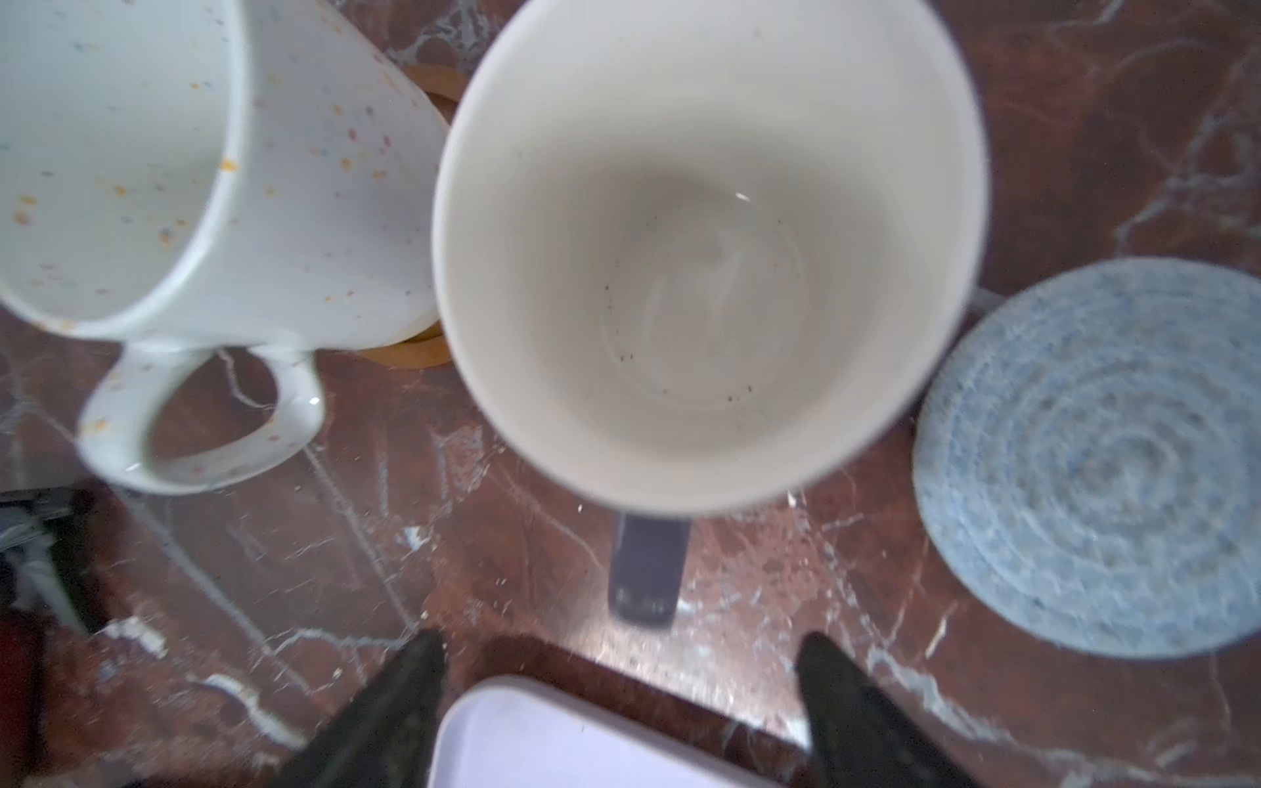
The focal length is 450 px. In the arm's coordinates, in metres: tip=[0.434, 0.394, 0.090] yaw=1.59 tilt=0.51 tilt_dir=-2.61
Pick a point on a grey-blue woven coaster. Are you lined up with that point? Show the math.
Grey-blue woven coaster: at (1087, 441)
Going straight down, the gripper lands at: (662, 533)
Error right in the image ≈ 0.127 m
Error up in the image ≈ 0.038 m
Image right, in the arm's axes = (cos(yaw), sin(yaw)) = (cos(1.59), sin(1.59)) = (-0.019, 1.000)
Image up, in the arm's axes = (-sin(yaw), cos(yaw)) = (-1.000, -0.019)
Move = error right × image right + error up × image up = 0.127 × (-0.019, 1.000) + 0.038 × (-1.000, -0.019) = (-0.040, 0.126) m
New position = tip + move = (0.434, 0.394) + (-0.040, 0.126) = (0.394, 0.520) m
Distance to move = √((-0.040)² + 0.126²) = 0.132 m
Lined up (within 0.02 m)? 0.132 ≥ 0.02, so no
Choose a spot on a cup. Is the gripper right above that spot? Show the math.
Cup: at (181, 220)
Going straight down, the gripper lands at: (662, 533)
Error right in the image ≈ -0.134 m
Error up in the image ≈ 0.100 m
Image right, in the arm's axes = (cos(yaw), sin(yaw)) = (cos(1.59), sin(1.59)) = (-0.019, 1.000)
Image up, in the arm's axes = (-sin(yaw), cos(yaw)) = (-1.000, -0.019)
Move = error right × image right + error up × image up = -0.134 × (-0.019, 1.000) + 0.100 × (-1.000, -0.019) = (-0.097, -0.136) m
New position = tip + move = (0.434, 0.394) + (-0.097, -0.136) = (0.337, 0.258) m
Distance to move = √((-0.097)² + (-0.136)²) = 0.167 m
Lined up (within 0.02 m)? 0.167 ≥ 0.02, so no
